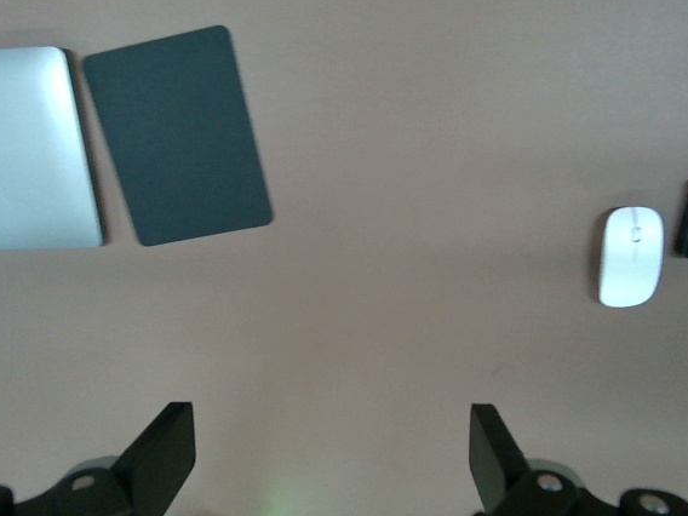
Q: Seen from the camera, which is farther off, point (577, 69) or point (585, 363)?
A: point (585, 363)
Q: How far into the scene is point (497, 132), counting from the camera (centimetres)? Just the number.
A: 47.5
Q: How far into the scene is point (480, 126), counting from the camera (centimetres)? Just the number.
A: 47.4
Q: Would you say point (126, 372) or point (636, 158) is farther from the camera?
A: point (126, 372)
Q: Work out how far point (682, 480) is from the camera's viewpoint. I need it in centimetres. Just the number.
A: 57.5
